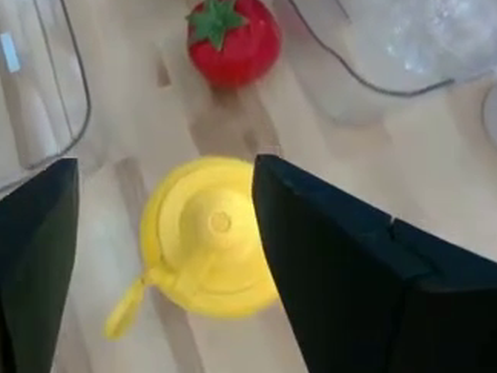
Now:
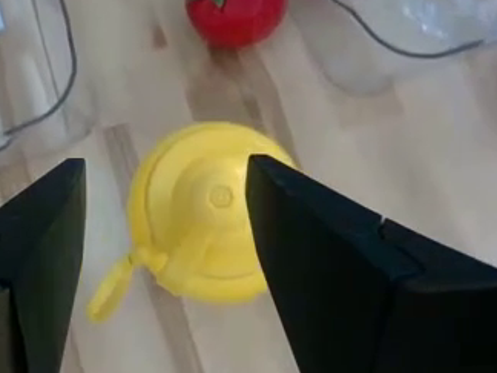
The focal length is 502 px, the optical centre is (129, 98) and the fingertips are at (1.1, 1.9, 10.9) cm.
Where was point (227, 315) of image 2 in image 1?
[231, 329]
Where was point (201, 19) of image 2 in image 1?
[202, 61]
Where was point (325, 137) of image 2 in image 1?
[321, 167]
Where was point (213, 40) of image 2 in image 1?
[214, 80]
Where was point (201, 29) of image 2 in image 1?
[203, 70]
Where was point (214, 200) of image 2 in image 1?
[215, 225]
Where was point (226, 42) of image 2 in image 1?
[225, 81]
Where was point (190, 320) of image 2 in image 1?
[196, 334]
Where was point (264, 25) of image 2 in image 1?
[260, 65]
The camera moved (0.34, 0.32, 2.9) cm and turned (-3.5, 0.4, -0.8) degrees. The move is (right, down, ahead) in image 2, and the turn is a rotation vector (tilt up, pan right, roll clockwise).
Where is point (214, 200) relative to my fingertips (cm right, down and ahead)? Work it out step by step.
In image 1: (215, 225)
Lens distortion: small
Without the rotation = (215, 225) rotated by (3.5, -0.4, 0.8) degrees = (209, 194)
Parallax in y = 194 - 200 = -6 px, too small to triangulate
Estimated depth ≈ 14.7 cm
Right of the camera = (x - centre x) × depth / focal length = (214 - 129) × 14.7 / 502 = 2.5 cm
Down from the camera = (y - centre y) × depth / focal length = (200 - 98) × 14.7 / 502 = 3.0 cm
Offset = (right, down, depth) - fingertips = (2.5, 3.0, 14.7) - (1.1, 1.9, 10.9) = (1.4, 1.1, 3.8) cm
Is that point where the fingertips would close? no
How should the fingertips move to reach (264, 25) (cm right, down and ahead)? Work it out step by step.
In image 1: (260, 65)
Lens distortion: small
Without the rotation = (260, 65) rotated by (3.5, -0.4, 0.8) degrees = (258, 36)
Parallax in y = 36 - 25 = 11 px
Pixels from centre = 36 - 98 = -62 px
Depth = (focal length × move down - pixels from centre × move ahead) / parallax = (502 × 0.32 - (-62) × 2.9) / 11 = (160.64 - (-179.8)) / 11 = 340.44 / 11 = 30.9 cm
Right of the camera = (x - centre x) × depth / focal length = (264 - 129) × 30.9 / 502 = 8.3 cm
Down from the camera = (y - centre y) × depth / focal length = (25 - 98) × 30.9 / 502 = -4.5 cm
Offset = (right, down, depth) - fingertips = (8.3, -4.5, 30.9) - (1.1, 1.9, 10.9) = (7.2, -6.4, 20.0) cm
Is that point where the fingertips would close? no
